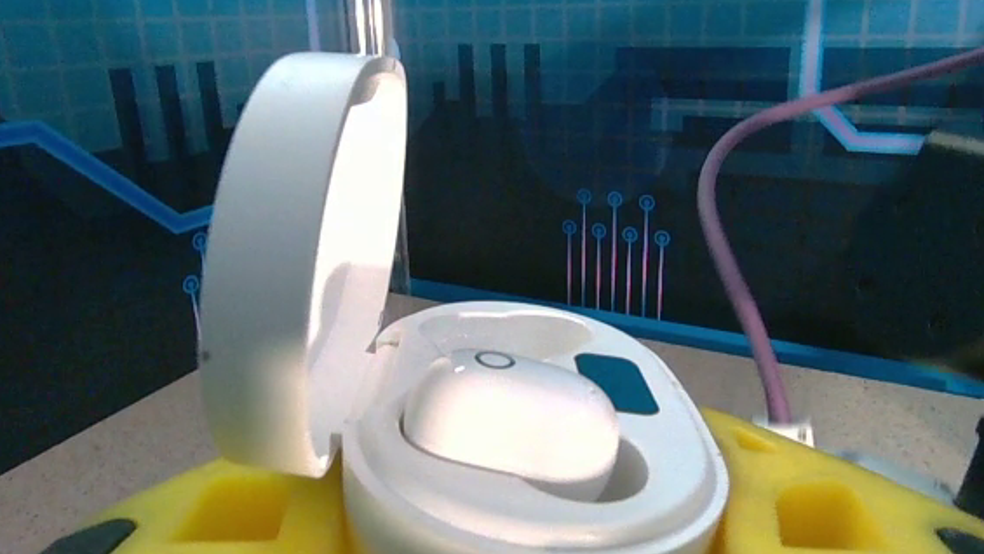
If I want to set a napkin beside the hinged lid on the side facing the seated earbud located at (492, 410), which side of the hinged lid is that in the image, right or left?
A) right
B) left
A
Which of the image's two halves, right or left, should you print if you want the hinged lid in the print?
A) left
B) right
A
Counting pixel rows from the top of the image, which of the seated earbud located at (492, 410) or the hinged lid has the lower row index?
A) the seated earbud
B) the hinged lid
B
